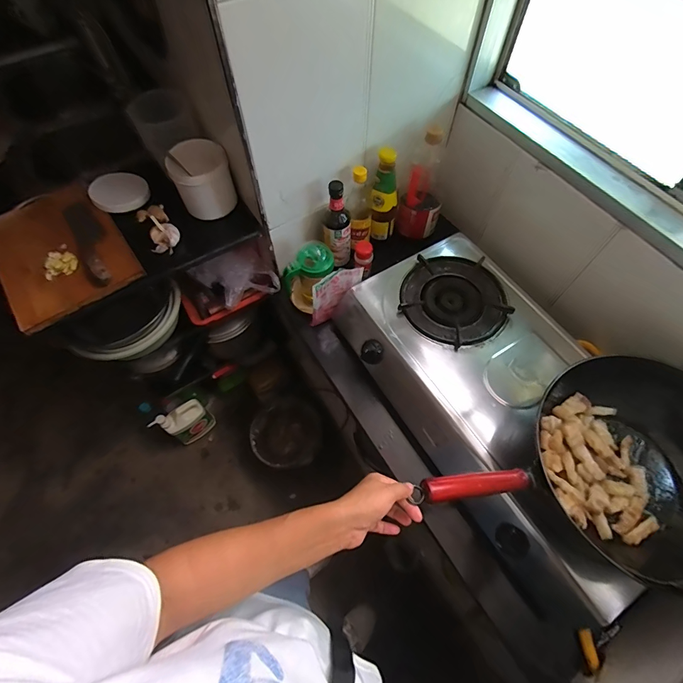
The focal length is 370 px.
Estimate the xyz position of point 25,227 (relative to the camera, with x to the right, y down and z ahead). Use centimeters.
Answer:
(-64.9, -23.5, 76.3)

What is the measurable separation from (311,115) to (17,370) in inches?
63.85

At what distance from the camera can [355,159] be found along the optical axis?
777 mm

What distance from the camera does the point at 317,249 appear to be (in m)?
0.814

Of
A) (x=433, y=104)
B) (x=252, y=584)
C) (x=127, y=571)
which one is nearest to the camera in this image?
(x=127, y=571)

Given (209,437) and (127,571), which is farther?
(209,437)

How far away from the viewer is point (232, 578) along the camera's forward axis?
1.198 ft

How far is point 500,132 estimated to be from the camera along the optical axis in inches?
30.29

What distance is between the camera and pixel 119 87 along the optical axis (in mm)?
985

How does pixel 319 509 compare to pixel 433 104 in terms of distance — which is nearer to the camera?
pixel 319 509

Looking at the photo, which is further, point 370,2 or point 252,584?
point 370,2

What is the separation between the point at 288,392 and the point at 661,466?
1.019m

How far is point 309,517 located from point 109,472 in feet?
3.963

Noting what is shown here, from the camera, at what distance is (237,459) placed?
134.9 centimetres

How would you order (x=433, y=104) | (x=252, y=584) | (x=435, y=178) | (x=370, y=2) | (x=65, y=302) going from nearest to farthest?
(x=252, y=584)
(x=370, y=2)
(x=65, y=302)
(x=433, y=104)
(x=435, y=178)

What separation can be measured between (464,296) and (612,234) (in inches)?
10.89

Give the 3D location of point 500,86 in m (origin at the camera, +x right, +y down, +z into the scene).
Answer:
(0.336, -0.540, 0.786)

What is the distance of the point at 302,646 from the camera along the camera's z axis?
31.8 cm

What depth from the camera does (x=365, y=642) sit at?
1.067 metres

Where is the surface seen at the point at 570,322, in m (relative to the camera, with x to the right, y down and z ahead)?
(0.514, -0.043, 0.833)

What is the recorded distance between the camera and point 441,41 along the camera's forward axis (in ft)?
2.250

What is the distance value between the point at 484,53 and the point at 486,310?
50.7 centimetres

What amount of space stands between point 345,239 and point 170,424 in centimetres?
82.3
